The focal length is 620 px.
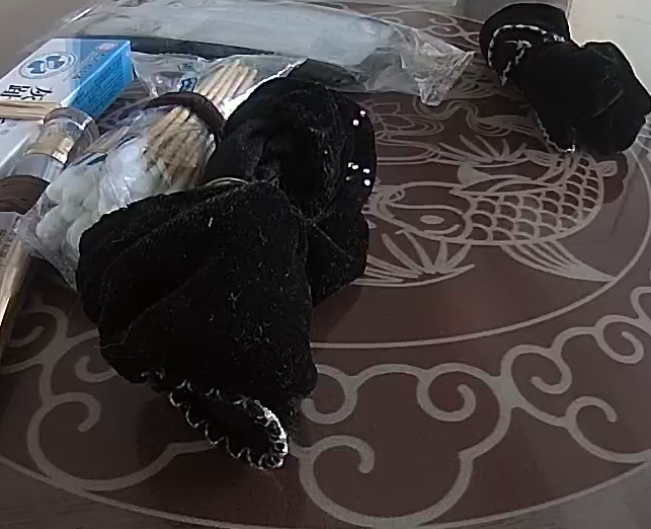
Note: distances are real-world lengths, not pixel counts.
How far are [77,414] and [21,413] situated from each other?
0.049 ft

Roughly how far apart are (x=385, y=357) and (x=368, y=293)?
0.02 meters

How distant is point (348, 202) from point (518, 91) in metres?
0.17

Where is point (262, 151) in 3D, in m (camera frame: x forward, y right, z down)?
(0.151, -0.015, -0.028)

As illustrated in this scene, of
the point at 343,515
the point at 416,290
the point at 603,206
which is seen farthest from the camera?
the point at 603,206

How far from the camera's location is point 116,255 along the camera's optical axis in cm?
11.5

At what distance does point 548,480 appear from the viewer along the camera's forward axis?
0.427 feet

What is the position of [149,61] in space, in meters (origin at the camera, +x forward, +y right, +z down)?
(0.248, -0.072, -0.089)

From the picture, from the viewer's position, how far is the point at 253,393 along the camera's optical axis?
109 mm

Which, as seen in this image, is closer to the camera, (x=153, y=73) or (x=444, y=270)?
(x=444, y=270)

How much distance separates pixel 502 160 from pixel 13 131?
0.584 feet

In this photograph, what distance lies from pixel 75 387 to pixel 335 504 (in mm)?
71

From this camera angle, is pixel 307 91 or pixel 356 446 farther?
pixel 307 91

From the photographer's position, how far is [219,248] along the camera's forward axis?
0.368 feet

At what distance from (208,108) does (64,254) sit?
0.225 ft

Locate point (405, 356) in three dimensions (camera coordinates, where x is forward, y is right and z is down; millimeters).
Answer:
(156, 20, 23)

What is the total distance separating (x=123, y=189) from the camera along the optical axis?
0.15 m

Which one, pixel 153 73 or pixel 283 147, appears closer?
pixel 283 147

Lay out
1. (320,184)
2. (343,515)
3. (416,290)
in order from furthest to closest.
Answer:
(416,290), (320,184), (343,515)

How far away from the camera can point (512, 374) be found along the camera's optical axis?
0.15 meters

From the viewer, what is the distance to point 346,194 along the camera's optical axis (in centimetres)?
16.5

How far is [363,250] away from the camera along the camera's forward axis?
0.561 feet

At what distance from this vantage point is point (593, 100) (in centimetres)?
23.0
